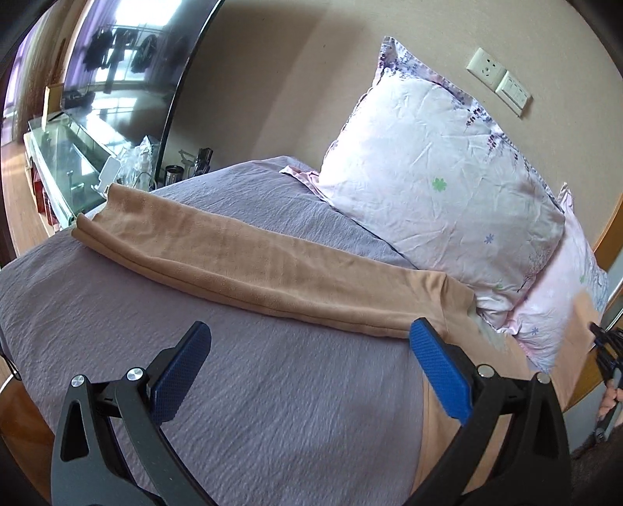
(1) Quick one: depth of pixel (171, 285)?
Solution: about 160 mm
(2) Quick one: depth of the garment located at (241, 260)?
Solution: about 214 mm
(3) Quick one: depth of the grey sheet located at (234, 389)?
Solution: about 129 mm
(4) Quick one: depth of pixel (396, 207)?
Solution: about 362 mm
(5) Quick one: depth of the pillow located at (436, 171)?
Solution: about 332 mm
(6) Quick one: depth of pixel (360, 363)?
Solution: about 194 mm
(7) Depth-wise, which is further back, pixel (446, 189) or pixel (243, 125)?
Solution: pixel (243, 125)
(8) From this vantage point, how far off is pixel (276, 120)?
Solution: about 544 mm
